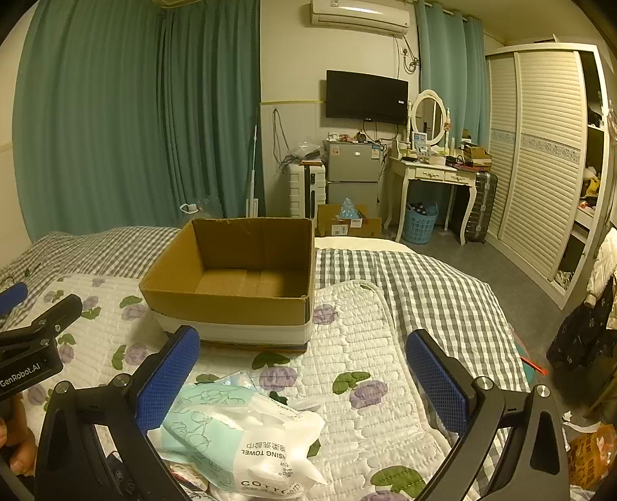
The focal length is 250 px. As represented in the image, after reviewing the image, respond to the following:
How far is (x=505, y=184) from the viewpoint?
1.749m

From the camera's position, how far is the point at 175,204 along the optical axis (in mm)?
2128

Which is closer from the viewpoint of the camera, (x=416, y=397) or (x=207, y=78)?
(x=416, y=397)

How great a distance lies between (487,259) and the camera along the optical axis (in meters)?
1.765

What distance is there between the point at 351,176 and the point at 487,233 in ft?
5.162

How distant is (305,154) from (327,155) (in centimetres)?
16.3

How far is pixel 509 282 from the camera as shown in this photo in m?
1.467

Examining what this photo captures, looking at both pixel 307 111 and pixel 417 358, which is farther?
pixel 307 111

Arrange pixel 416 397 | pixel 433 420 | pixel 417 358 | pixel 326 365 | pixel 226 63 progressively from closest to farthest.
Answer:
pixel 417 358
pixel 433 420
pixel 416 397
pixel 326 365
pixel 226 63

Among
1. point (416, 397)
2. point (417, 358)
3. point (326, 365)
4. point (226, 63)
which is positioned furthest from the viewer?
point (226, 63)

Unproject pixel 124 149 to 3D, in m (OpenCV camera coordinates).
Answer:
(-1.299, -0.728, 1.287)

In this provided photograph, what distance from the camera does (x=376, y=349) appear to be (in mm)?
314

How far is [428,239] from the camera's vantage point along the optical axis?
2.031 m

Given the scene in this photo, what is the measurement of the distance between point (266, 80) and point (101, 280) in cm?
204.3

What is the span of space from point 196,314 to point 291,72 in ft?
7.079

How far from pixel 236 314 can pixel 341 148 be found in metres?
1.672

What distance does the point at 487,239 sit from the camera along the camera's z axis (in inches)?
80.65

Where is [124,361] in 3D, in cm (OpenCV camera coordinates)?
(-27.2, 16.3, 26.3)

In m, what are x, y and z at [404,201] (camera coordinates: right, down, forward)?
(0.767, -0.397, 1.847)

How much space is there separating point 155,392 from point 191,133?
7.847 ft

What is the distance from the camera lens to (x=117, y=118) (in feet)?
3.700

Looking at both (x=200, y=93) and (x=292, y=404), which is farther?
(x=200, y=93)

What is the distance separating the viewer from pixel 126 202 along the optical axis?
1380 millimetres
